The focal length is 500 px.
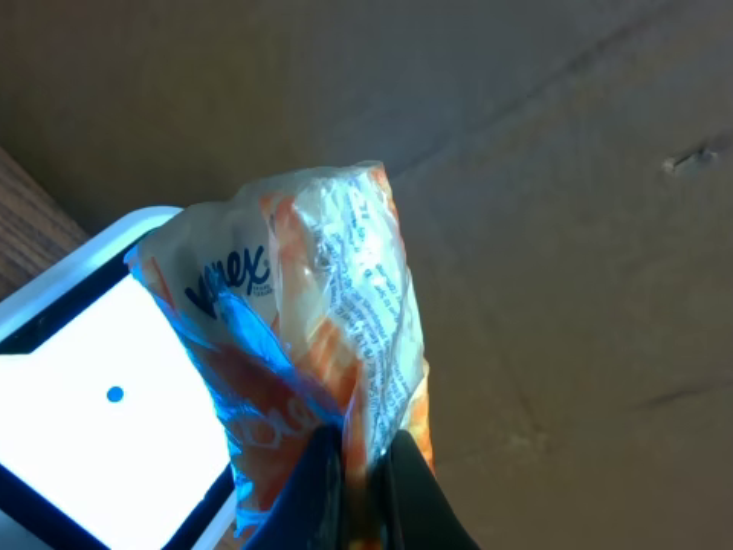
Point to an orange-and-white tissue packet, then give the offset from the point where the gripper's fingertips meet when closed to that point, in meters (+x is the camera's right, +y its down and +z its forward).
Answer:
(312, 291), offset (-0.012, -0.032, -0.003)

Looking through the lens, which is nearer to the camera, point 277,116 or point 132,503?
point 132,503

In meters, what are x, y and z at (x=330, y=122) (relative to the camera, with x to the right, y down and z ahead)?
(-0.014, -0.058, 0.190)

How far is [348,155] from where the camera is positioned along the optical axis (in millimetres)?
196

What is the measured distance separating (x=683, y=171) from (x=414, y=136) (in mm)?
95

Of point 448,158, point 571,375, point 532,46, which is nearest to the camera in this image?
point 532,46

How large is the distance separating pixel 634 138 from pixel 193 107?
0.167 metres

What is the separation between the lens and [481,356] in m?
0.233

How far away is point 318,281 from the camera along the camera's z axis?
9.2 cm

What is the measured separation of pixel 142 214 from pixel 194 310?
0.072 metres

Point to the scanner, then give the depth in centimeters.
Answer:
(46,413), 12.4 centimeters

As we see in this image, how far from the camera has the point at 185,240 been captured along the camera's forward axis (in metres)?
0.094

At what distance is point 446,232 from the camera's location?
0.667 feet

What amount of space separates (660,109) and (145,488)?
0.638 feet

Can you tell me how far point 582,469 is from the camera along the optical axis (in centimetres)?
25.8

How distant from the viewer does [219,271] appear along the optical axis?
91 millimetres

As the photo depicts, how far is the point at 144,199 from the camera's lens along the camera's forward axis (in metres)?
0.231

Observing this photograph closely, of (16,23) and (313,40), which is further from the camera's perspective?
(16,23)

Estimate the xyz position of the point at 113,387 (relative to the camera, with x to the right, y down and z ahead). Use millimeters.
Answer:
(-69, 31, 136)
